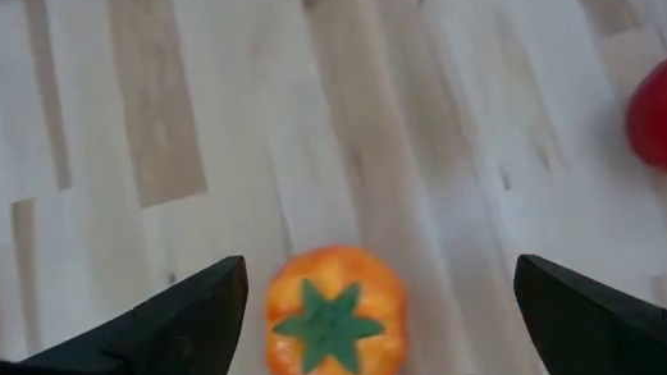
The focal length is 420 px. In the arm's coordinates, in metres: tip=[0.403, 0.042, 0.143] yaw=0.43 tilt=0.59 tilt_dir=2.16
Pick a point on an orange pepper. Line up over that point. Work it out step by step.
Orange pepper: at (336, 324)
Where the gripper would land: (385, 285)
Gap right in the picture: about -0.021 m
Gap up in the picture: about -0.018 m
Picture right, in the arm's axes = (cos(yaw), sin(yaw)) = (cos(0.43), sin(0.43)) = (0.909, 0.417)
Picture up, in the arm's axes = (-sin(yaw), cos(yaw)) = (-0.417, 0.909)
Move = gap right * picture right + gap up * picture up = -0.021 * (0.909, 0.417) + (-0.018) * (-0.417, 0.909) = (-0.012, -0.025) m
Target = tip + move = (0.403, 0.042) + (-0.012, -0.025) = (0.391, 0.017) m
Length of the move = sqrt((-0.012)^2 + (-0.025)^2) = 0.028 m
Lined up already (within 0.02 m)? 0.028 >= 0.02, so no
